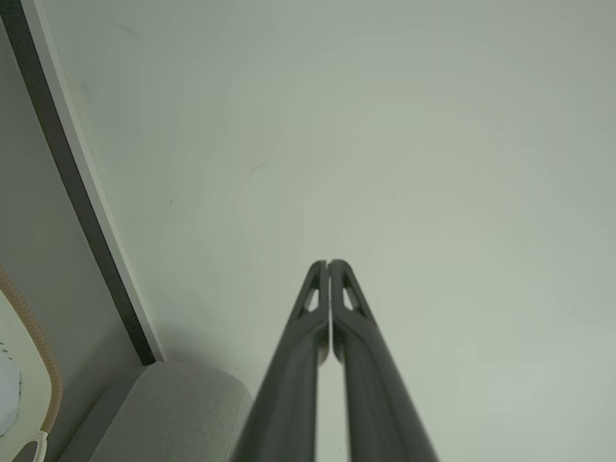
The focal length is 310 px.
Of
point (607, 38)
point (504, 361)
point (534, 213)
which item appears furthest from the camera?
point (504, 361)

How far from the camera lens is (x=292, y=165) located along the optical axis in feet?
1.81

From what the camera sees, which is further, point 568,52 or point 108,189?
point 108,189

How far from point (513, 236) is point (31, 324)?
0.76 metres

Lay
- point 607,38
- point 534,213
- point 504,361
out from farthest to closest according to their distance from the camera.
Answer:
point 504,361 → point 534,213 → point 607,38

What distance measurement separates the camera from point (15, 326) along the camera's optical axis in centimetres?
36.2

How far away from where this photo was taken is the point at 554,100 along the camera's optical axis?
471 millimetres

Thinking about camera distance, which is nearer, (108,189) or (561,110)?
(561,110)

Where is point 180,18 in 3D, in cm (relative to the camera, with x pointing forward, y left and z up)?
(46.4, 18.4, 30.9)

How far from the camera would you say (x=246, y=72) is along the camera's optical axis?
0.49 meters

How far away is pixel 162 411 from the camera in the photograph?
0.61 metres

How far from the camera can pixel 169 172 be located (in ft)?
1.89

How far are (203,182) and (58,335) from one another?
0.38 meters

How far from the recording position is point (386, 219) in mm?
584

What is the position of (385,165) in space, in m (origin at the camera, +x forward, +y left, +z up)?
(0.540, -0.135, 0.112)

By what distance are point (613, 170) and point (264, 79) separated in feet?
2.01

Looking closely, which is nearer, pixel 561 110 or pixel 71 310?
pixel 561 110

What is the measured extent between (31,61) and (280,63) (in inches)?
15.42

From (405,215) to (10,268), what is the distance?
655mm

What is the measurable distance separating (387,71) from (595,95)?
33.4cm

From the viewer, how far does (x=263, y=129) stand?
1.729 feet

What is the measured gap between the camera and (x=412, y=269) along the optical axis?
2.067 feet

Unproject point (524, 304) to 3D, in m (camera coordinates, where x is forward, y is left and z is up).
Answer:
(0.645, -0.474, -0.160)
